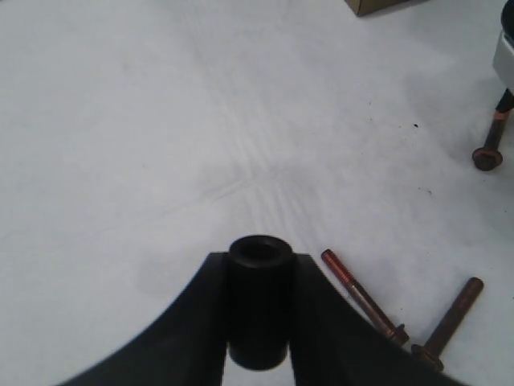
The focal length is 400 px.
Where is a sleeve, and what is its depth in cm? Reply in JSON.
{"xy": [259, 309], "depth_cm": 10.4}
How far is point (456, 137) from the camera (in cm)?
32.7
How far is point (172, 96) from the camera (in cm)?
35.4
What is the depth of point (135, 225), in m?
0.298
